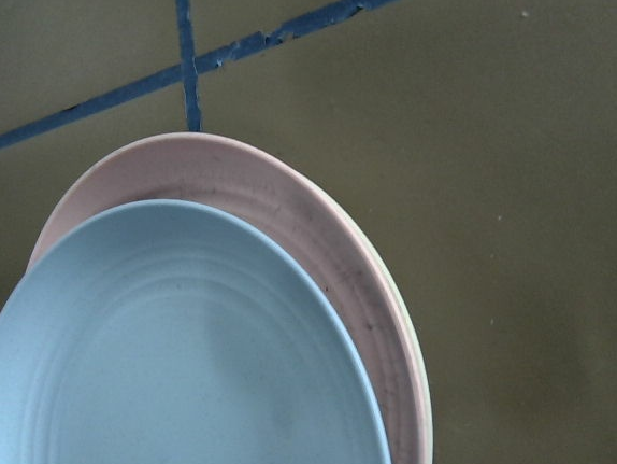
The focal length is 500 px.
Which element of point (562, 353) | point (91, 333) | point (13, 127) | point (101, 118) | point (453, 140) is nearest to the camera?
point (562, 353)

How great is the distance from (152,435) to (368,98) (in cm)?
18.5

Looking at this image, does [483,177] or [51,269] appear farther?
[51,269]

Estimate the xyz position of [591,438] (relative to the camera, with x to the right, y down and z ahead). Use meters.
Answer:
(0.107, 0.078, 0.186)

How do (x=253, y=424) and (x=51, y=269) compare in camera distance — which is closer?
(x=253, y=424)

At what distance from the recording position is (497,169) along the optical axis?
20.6 centimetres

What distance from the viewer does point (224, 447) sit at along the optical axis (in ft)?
0.692

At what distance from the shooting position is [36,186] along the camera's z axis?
1.117 feet

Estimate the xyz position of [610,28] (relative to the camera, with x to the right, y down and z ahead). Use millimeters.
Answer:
(115, -77, 188)

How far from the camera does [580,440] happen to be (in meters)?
0.188

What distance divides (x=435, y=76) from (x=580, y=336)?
12.2 cm

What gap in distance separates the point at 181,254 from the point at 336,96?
0.104 m

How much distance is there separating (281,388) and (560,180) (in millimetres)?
138

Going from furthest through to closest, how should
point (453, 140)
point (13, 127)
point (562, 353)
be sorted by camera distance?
point (13, 127), point (453, 140), point (562, 353)

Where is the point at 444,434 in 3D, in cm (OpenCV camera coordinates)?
(5.8, 8.6, 21.1)

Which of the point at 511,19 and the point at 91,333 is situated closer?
the point at 511,19

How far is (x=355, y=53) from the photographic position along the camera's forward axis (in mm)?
236

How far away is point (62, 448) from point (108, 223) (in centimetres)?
11.8

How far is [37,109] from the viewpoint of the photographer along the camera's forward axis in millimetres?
343

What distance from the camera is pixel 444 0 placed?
0.218 m

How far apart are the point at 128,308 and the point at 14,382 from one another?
0.071 m

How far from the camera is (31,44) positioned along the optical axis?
1.146 ft

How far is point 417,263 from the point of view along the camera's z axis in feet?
0.713
